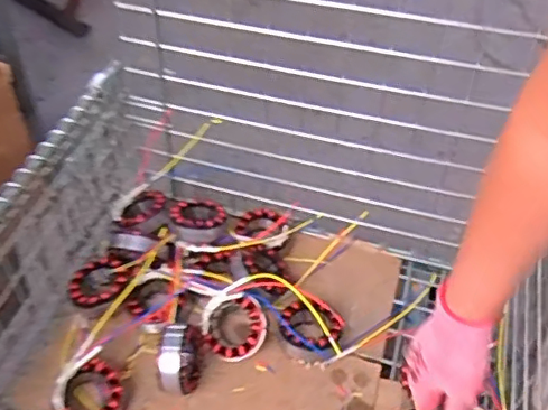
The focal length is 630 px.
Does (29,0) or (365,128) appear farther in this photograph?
(29,0)

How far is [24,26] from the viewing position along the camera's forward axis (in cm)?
151.0

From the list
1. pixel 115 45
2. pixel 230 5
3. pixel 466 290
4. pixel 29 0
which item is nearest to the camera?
pixel 466 290

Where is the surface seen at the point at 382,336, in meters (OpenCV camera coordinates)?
(0.148, 0.180, 0.871)

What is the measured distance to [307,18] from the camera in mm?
737

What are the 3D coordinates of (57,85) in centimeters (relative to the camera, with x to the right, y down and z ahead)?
(-50.1, -27.7, 143.5)

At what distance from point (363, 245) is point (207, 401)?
0.338 meters

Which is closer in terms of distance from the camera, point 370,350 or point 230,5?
point 230,5

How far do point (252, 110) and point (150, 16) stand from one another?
183 mm

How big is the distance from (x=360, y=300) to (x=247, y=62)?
371 millimetres

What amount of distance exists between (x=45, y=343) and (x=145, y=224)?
0.673 ft

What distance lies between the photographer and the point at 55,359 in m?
0.828

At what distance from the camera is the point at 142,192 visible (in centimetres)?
96.2

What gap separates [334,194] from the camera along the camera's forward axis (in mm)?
935

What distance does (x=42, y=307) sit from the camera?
0.812 meters

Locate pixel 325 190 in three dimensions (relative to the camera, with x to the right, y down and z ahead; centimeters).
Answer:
(7.6, -2.1, 93.5)

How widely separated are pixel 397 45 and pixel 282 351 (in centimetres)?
41.7

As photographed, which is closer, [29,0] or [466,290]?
[466,290]

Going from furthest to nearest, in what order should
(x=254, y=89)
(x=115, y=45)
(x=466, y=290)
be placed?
(x=115, y=45) → (x=254, y=89) → (x=466, y=290)

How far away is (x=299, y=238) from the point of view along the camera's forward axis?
958 millimetres

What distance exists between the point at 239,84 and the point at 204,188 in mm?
212

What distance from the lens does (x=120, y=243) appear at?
2.807ft

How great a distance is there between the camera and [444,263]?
0.947 meters
